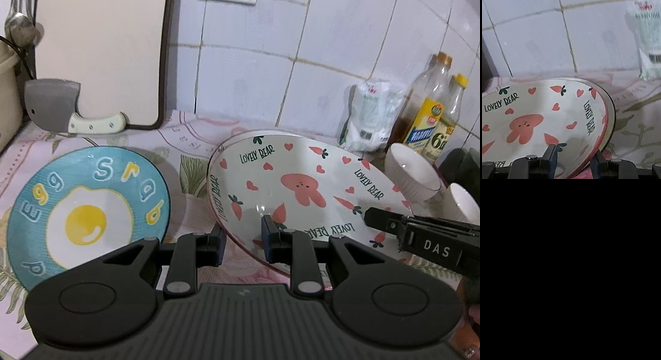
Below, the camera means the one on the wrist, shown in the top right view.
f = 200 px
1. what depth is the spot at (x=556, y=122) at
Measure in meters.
0.20
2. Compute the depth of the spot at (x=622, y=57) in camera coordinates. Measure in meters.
0.37
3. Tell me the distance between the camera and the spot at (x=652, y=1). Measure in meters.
0.27
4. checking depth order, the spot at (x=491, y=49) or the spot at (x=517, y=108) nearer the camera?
spot at (x=517, y=108)
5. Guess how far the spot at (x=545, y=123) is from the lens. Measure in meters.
0.21
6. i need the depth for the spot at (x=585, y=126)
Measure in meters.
0.17
